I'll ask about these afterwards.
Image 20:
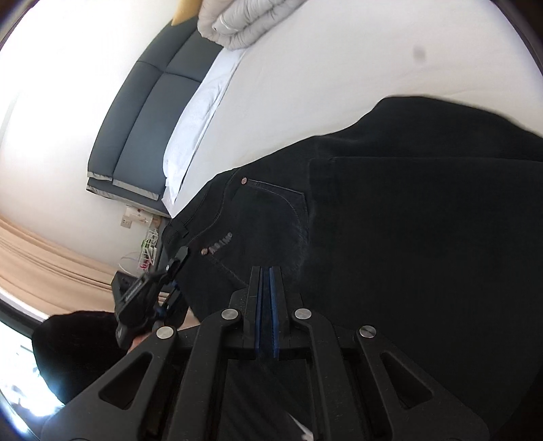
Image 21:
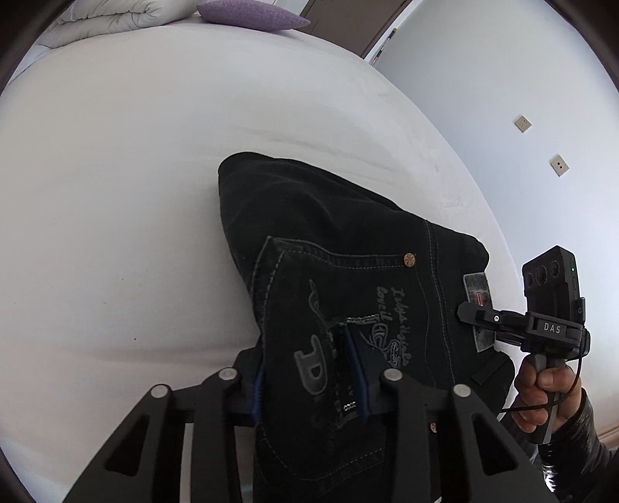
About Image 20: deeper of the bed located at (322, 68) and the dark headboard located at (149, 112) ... dark headboard
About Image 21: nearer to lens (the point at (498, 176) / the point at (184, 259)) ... point at (184, 259)
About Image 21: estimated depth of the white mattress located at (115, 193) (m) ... 0.113
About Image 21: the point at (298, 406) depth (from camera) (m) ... 0.082
